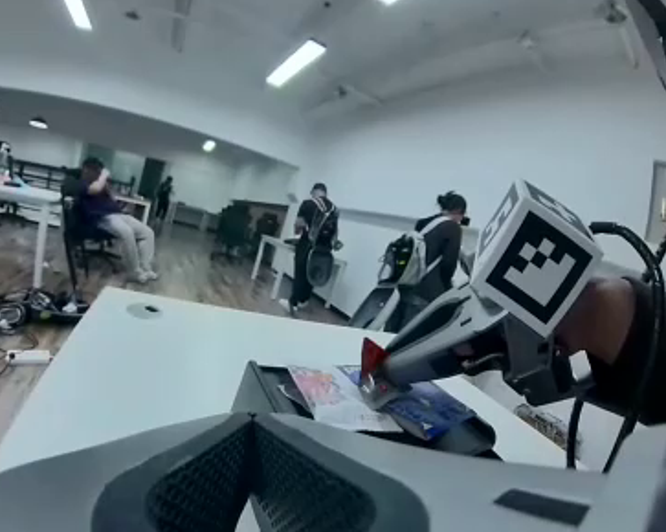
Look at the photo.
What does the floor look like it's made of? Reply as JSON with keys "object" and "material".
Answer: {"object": "floor", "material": "wood or wood-look planks"}
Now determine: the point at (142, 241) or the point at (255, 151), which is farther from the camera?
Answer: The point at (255, 151), by depth.
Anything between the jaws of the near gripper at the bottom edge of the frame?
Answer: No, nothing visible in them.
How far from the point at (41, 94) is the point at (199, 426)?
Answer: 5.2 m
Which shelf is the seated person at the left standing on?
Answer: None, they're sitting on a chair.
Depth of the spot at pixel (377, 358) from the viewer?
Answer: Approximately 0.3 m.
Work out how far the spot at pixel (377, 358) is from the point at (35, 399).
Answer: They're about 0.3 m apart.
